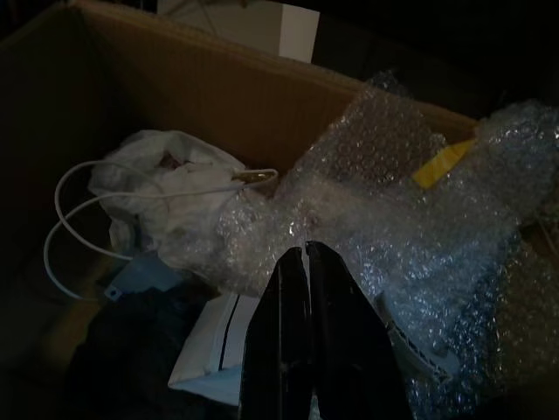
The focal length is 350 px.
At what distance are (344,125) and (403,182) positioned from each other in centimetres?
6.4

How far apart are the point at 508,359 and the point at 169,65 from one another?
35.2 centimetres

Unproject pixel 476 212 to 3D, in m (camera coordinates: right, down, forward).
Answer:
(0.132, 0.005, 0.240)

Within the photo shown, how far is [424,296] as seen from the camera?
215 millimetres

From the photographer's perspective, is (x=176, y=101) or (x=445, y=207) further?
(x=176, y=101)

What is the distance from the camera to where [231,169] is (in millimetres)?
352

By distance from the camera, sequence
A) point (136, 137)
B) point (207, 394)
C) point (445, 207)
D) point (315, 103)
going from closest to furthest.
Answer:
point (207, 394) → point (445, 207) → point (315, 103) → point (136, 137)

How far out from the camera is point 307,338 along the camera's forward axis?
7.0cm

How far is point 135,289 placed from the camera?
0.270 meters

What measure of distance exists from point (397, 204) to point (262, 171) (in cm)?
13.8

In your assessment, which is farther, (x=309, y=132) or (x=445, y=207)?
(x=309, y=132)

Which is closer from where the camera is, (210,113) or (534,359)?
(534,359)

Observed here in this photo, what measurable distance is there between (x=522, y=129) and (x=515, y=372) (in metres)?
0.154

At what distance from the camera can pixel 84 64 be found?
347 millimetres

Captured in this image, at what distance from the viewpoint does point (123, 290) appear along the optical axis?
266 mm

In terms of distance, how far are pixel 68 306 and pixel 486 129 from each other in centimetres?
38.3

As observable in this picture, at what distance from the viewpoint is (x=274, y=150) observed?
1.232 ft

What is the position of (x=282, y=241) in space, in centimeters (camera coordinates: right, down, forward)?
(0.1, 2.7, 26.1)

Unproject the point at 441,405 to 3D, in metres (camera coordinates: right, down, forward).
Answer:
(0.093, 0.116, 0.205)

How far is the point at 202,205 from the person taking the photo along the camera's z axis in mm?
323

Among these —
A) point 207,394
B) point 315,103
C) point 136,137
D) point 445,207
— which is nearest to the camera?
point 207,394

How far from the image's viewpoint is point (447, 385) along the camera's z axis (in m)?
0.209

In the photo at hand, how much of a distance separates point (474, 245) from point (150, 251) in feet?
0.931
